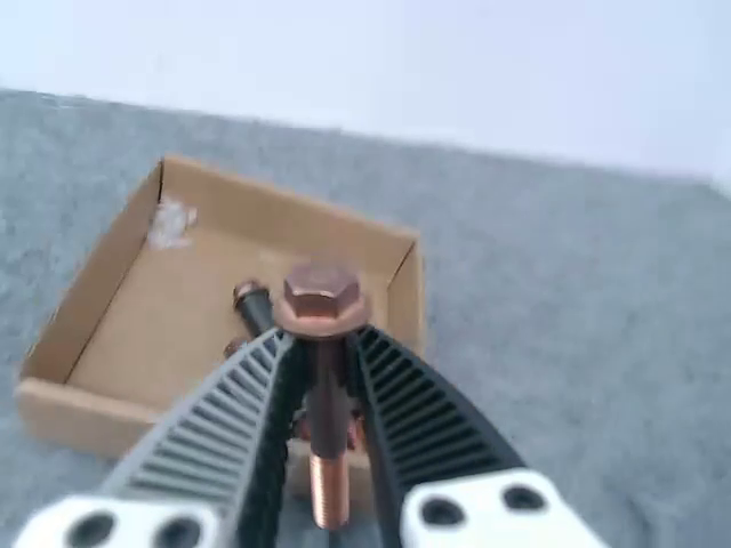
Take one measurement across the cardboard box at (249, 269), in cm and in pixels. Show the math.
Actual size ≈ 18.9 cm
Edges: (35, 343), (381, 224)
Size in the image = √((381 - 35)² + (343 - 224)²) = 366 px
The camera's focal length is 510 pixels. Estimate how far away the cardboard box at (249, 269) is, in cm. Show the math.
Depth = focal length · actual size / size in the image = 510 · 18.9 / 366 = 26.3 cm
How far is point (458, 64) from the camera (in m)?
0.440
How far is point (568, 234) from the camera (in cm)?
47.5
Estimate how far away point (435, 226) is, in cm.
41.5
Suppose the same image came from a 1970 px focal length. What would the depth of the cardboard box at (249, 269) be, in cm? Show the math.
Depth = focal length · actual size / size in the image = 1970 · 18.9 / 366 = 101.7 cm
